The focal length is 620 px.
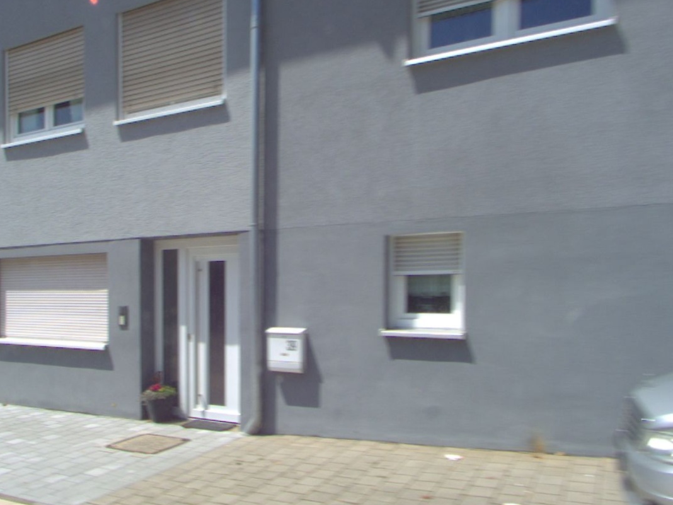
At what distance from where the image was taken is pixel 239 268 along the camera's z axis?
688 cm

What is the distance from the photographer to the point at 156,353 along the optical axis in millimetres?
7175

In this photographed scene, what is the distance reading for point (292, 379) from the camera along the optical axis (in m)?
6.15

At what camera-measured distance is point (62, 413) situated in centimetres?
728

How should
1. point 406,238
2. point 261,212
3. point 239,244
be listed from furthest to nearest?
point 239,244, point 261,212, point 406,238

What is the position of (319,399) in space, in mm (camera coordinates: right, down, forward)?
(-167, 1379, 6009)

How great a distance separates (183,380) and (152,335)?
2.16ft

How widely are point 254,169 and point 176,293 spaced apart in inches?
84.4

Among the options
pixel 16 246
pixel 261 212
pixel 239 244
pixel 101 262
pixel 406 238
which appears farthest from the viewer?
pixel 16 246

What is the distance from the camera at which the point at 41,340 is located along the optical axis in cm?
775

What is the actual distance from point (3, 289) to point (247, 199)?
4.26 meters

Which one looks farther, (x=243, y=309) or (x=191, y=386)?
(x=191, y=386)

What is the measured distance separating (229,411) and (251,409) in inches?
23.5

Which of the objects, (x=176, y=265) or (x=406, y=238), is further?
(x=176, y=265)

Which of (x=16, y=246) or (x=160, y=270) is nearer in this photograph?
(x=160, y=270)

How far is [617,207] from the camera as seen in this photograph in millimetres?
5174

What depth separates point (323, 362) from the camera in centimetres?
604

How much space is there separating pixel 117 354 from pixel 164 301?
0.85 metres

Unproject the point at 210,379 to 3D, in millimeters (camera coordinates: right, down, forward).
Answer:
(-1445, 1403, 6913)

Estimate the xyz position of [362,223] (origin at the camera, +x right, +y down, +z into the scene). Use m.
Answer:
(0.22, -0.26, 5.96)

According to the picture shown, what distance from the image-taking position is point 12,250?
26.1 feet

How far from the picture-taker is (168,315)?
7374mm

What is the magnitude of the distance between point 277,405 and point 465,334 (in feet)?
6.45
